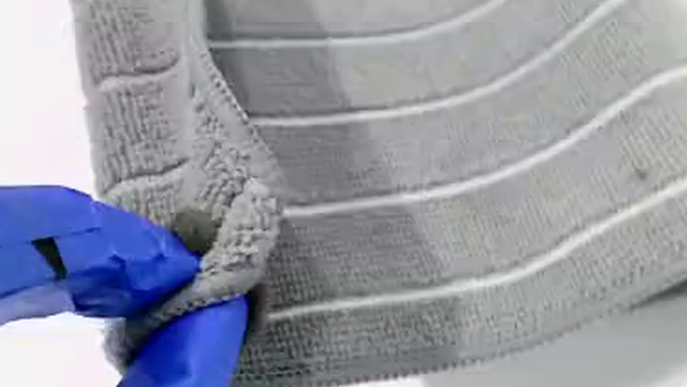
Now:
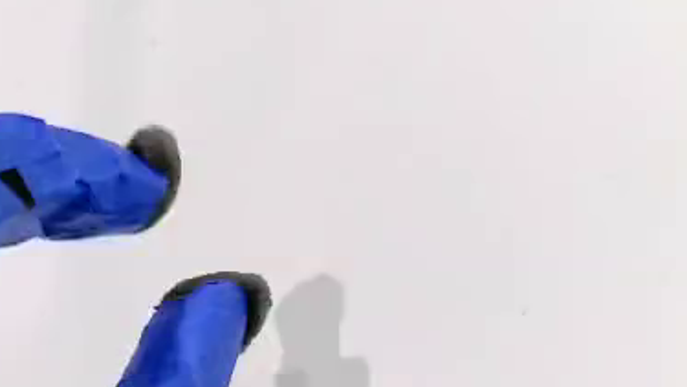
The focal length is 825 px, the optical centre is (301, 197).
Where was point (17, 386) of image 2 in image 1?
out of view
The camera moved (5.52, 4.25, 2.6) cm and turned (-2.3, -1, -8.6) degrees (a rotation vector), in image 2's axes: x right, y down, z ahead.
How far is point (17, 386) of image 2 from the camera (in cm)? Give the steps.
Same point in image 1: out of view, so can't triangulate
Depth ~ 23.0 cm
